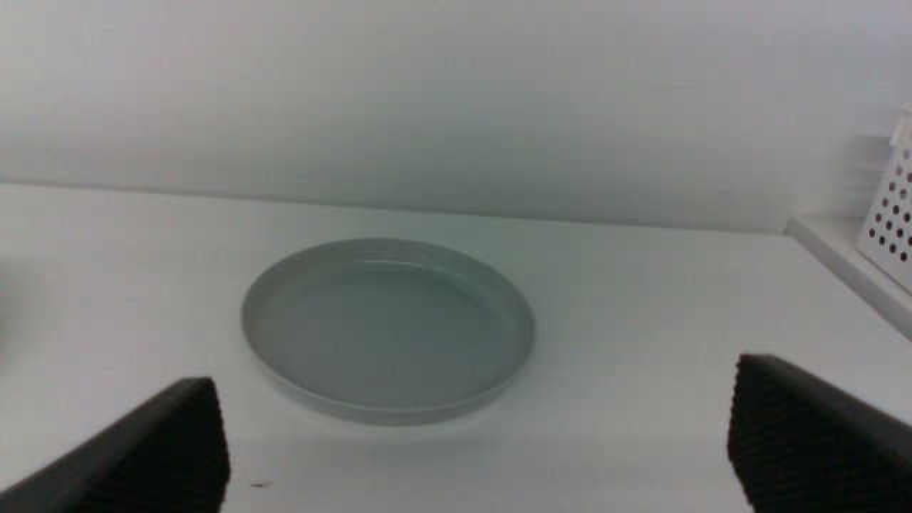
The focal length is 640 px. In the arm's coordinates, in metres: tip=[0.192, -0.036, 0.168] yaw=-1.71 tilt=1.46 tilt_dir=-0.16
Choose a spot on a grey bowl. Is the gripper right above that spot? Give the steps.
Grey bowl: at (391, 327)
Spot straight below the gripper: below the image
Gap right in the image ≈ -0.026 m
Gap up in the image ≈ 0.274 m
Image right, in the arm's axes = (cos(yaw), sin(yaw)) = (cos(-1.71), sin(-1.71)) = (-0.139, -0.990)
Image up, in the arm's axes = (-sin(yaw), cos(yaw)) = (0.990, -0.139)
Move = gap right * image right + gap up * image up = -0.026 * (-0.139, -0.990) + 0.274 * (0.990, -0.139) = (0.275, -0.012) m
Goal = tip + move = (0.192, -0.036) + (0.275, -0.012) = (0.467, -0.048) m
Length of the move = sqrt(0.275^2 + (-0.012)^2) = 0.275 m
Lined up (within 0.02 m)? 0.275 >= 0.02, so no
